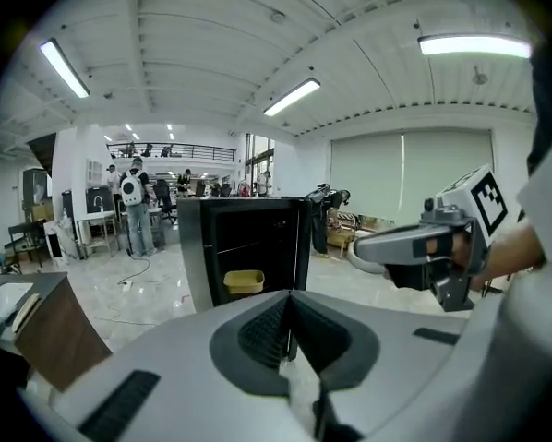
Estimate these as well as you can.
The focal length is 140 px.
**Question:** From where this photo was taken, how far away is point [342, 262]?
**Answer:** The camera is 7.2 feet from point [342, 262].

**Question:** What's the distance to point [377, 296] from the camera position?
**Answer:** It's about 4.3 feet away.

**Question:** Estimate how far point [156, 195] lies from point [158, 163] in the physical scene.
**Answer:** Straight line: 10.2 feet.

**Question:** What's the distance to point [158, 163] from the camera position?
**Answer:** Roughly 14.7 feet from the viewpoint.

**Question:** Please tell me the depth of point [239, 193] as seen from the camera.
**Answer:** It's roughly 18.5 feet from the lens.

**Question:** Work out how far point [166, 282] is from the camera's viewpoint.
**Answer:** Point [166, 282] sits about 4.6 feet away.

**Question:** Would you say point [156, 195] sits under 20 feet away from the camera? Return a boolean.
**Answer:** true

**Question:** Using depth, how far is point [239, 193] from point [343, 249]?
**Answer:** Close to 14.9 feet.

